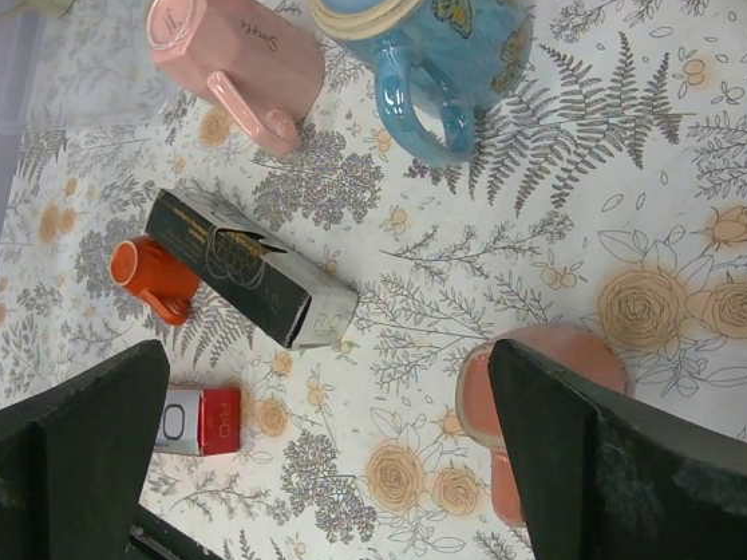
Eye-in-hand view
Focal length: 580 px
When the pink mug at (x=232, y=52) is pulled away from the blue mug at (x=422, y=10), which side of the pink mug at (x=232, y=52) goes first, left or right?
left
If this photo were flipped top-to-bottom, on which side would the pink mug at (x=232, y=52) appear, left or right?
left
